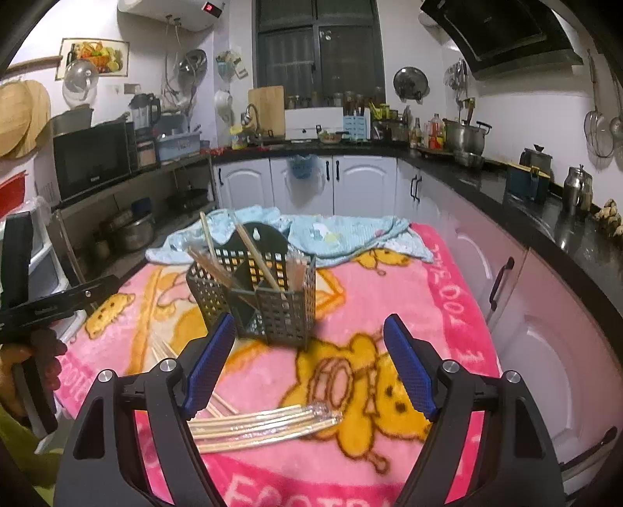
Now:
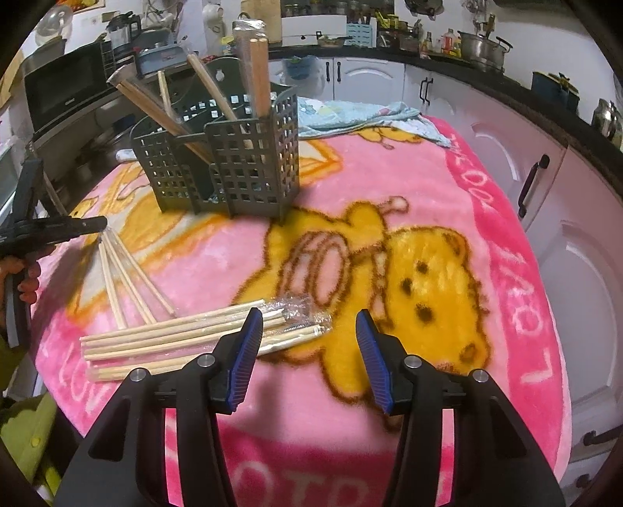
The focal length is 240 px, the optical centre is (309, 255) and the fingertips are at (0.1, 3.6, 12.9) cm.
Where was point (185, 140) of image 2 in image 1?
[237, 293]
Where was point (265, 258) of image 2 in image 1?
[296, 376]
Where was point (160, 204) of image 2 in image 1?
[207, 326]
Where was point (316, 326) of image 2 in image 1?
[333, 419]
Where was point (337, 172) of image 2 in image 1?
[342, 305]
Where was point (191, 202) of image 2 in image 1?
[236, 331]
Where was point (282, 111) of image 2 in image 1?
[309, 282]
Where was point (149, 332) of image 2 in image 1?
[218, 422]
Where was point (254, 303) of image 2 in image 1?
[293, 406]
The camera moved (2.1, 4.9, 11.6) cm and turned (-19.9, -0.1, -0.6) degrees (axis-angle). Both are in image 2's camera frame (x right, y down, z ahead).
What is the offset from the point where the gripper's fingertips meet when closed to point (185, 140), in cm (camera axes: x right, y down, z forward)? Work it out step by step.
Match in image 1: (237, 293)
Lens distortion: too large to triangulate
Depth ~ 18.0 cm
Right of the camera ~ -11.4 cm
Down from the camera ~ -10.6 cm
From the fingertips = (right, down, depth) - fingertips = (-11.4, -10.6, 18.0) - (0.1, 3.6, 12.9) = (-11.5, -14.2, 5.1) cm
Between the fingers? no
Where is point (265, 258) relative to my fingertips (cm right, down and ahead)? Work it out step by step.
Match in image 1: (296, 376)
Lens distortion: small
With the camera's turn undone = (296, 376) rotated by (19.9, 0.1, 0.6) degrees = (297, 284)
Disparity in x = 297 - 265 = 32 px
Pixels from centre = 297 - 309 = -12 px
Depth = (focal length * move right - pixels from centre * move ahead) / disparity = (240 * 2.1 - (-12) * 11.6) / 32 = (504 - (-139.2)) / 32 = 643.2 / 32 = 20.1 cm
Right of the camera = (x - centre x) * depth / focal length = (265 - 309) * 20.1 / 240 = -3.7 cm
Down from the camera = (y - centre y) * depth / focal length = (258 - 255) * 20.1 / 240 = 0.3 cm
From the fingertips = (right, down, depth) - fingertips = (-3.7, 0.3, 20.1) - (0.1, 3.6, 12.9) = (-3.8, -3.3, 7.2) cm
Between the fingers? no
